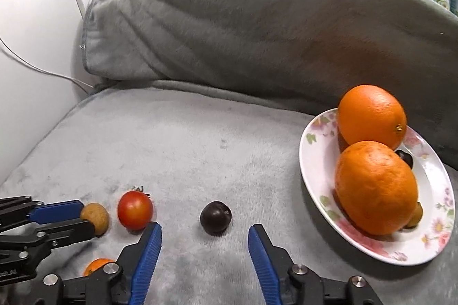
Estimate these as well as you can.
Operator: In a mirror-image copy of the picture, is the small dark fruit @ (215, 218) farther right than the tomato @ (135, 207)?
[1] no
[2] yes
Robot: 1
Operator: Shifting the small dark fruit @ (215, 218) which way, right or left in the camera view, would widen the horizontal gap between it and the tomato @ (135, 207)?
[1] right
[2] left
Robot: 1
